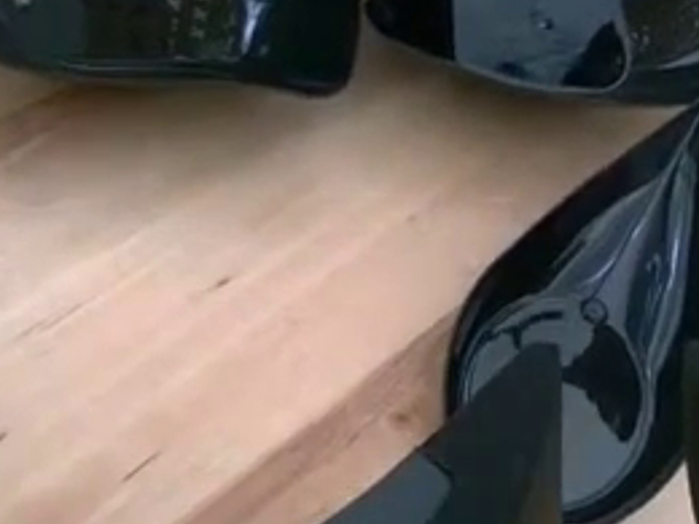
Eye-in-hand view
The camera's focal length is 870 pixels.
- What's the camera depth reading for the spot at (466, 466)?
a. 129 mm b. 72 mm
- b. 72 mm
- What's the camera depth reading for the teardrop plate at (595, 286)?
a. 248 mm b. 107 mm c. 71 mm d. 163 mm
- d. 163 mm
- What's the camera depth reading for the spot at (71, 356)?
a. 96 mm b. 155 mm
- b. 155 mm
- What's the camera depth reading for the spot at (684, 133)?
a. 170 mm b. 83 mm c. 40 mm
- a. 170 mm
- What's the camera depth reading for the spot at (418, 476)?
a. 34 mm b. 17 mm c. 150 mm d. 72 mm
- d. 72 mm
